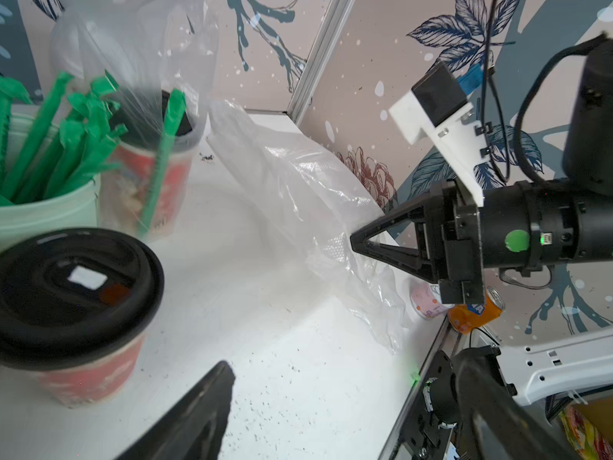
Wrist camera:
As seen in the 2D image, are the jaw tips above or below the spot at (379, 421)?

In the 2D image, the jaw tips are above the spot at (379, 421).

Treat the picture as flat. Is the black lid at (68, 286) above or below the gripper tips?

In the picture, the black lid at (68, 286) is above the gripper tips.

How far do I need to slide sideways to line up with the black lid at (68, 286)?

Roughly 16.4 centimetres left.

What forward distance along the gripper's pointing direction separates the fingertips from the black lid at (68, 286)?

Approximately 6.0 centimetres.

